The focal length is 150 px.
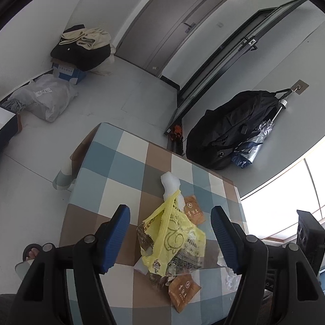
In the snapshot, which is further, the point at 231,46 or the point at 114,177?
the point at 231,46

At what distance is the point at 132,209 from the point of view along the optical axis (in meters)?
0.231

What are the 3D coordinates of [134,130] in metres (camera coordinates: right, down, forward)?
(-0.201, -0.229, 1.072)

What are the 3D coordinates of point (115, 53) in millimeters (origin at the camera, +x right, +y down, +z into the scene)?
(-765, -1737, 1929)

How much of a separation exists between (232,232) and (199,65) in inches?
99.28

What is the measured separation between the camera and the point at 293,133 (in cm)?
39.6

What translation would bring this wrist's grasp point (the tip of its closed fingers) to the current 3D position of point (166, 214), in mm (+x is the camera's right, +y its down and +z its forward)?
(-1, 26, 63)

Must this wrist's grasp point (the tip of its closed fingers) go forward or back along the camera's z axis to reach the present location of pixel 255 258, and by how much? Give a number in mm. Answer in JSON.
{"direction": "back", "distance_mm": 76}

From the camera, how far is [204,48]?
1775 millimetres

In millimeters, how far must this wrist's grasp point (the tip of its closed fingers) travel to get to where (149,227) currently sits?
70

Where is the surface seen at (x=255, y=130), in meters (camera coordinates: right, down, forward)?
(0.353, -0.129, 0.500)

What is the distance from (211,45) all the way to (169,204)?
2458mm

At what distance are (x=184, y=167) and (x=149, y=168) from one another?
10.2 centimetres

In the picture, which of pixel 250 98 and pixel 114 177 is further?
pixel 250 98

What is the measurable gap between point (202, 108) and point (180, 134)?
0.273 metres

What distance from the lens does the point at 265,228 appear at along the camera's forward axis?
0.776 meters

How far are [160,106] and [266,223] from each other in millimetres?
1422

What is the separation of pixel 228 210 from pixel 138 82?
174.5cm

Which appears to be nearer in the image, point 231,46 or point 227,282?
point 227,282

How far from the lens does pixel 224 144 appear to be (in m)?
0.563

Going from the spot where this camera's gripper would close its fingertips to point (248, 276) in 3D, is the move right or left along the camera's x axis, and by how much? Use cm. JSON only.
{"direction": "right", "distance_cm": 3.0}

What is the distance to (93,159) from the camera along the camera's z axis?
24.2cm

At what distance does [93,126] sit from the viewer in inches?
34.42

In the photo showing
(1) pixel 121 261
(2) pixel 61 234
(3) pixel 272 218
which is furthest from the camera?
(3) pixel 272 218

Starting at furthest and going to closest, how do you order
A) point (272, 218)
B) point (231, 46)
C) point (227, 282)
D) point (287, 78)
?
point (231, 46) → point (272, 218) → point (287, 78) → point (227, 282)

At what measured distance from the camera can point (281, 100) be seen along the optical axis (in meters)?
0.445

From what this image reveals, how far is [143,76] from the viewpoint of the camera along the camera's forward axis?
190.1cm
